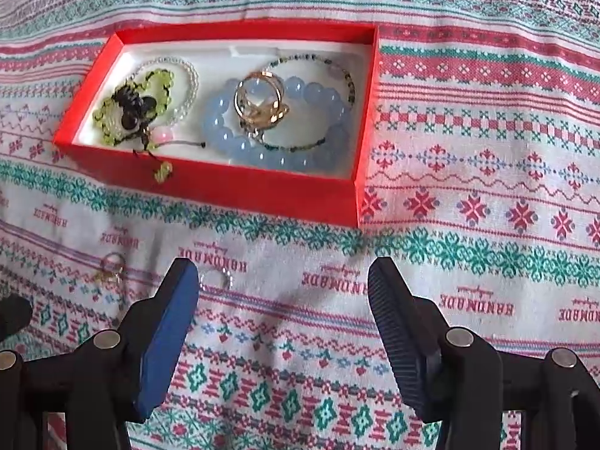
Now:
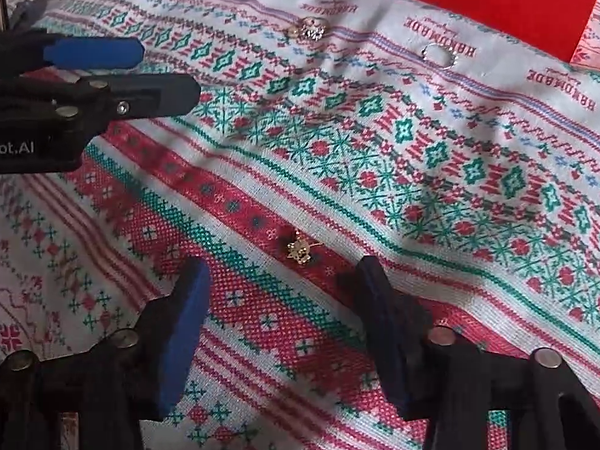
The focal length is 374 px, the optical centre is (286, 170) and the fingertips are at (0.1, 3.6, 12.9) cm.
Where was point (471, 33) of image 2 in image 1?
[240, 247]
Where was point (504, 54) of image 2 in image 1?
[275, 260]
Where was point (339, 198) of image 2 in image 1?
[166, 447]
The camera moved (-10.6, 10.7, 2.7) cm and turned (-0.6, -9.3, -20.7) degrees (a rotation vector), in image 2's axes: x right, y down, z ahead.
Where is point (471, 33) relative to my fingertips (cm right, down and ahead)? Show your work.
Same point in image 1: (240, 247)
Lens distortion: too large to triangulate
Depth ≈ 17.3 cm
Right of the camera ≈ 10.0 cm
Down from the camera ≈ -7.4 cm
Offset = (right, down, depth) − fingertips = (10.0, -7.4, 17.3) − (0.1, 3.6, 12.9) = (9.9, -11.0, 4.4) cm
Between the fingers? no
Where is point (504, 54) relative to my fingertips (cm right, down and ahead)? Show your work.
Same point in image 1: (275, 260)
Lens distortion: too large to triangulate
Depth ≈ 16.4 cm
Right of the camera ≈ 11.4 cm
Down from the camera ≈ -6.1 cm
Offset = (right, down, depth) − fingertips = (11.4, -6.1, 16.4) − (0.1, 3.6, 12.9) = (11.3, -9.7, 3.5) cm
Between the fingers? no
